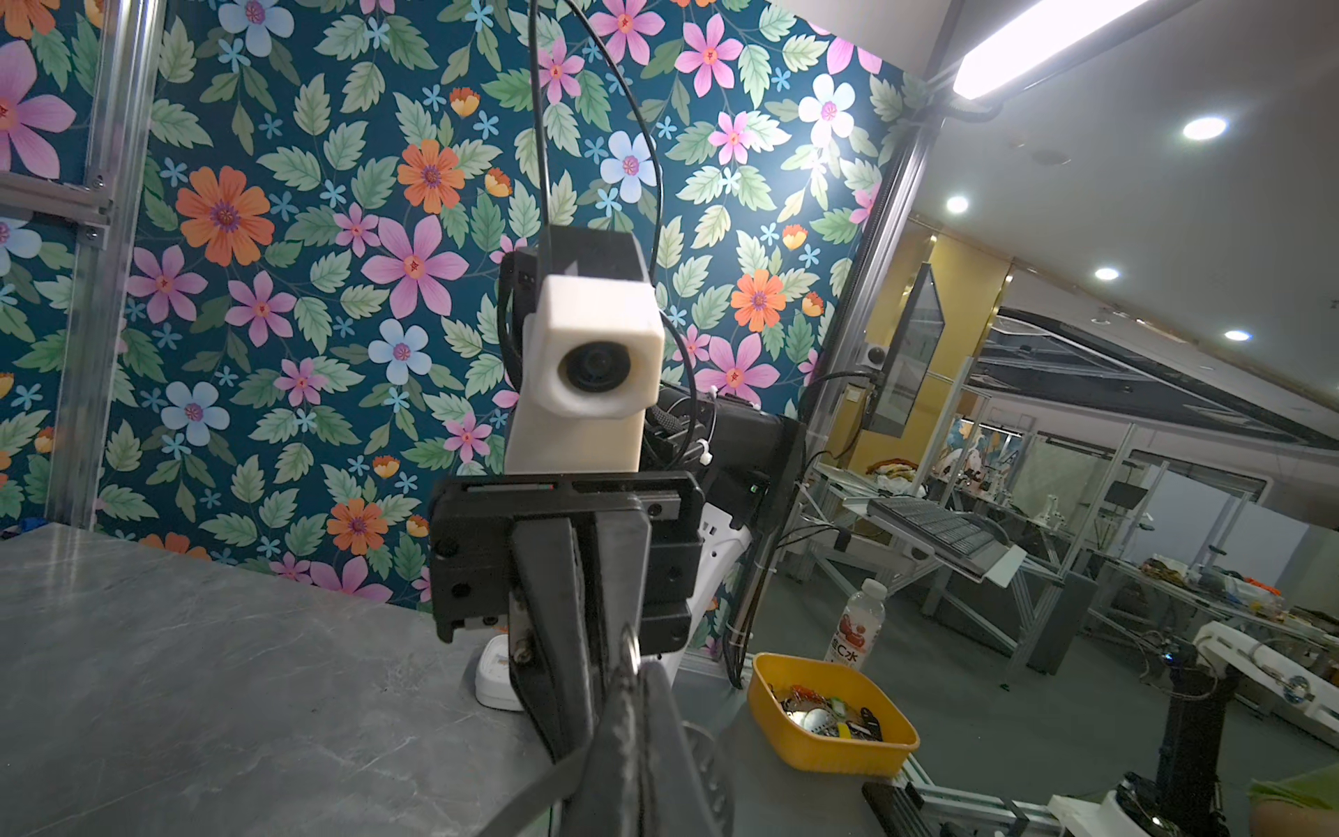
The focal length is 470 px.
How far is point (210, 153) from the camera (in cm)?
62.4
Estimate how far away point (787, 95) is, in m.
0.683
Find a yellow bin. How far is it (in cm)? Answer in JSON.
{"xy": [820, 754], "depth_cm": 63.4}
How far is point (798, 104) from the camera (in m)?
0.686
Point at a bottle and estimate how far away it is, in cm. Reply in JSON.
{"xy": [862, 617], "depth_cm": 85.6}
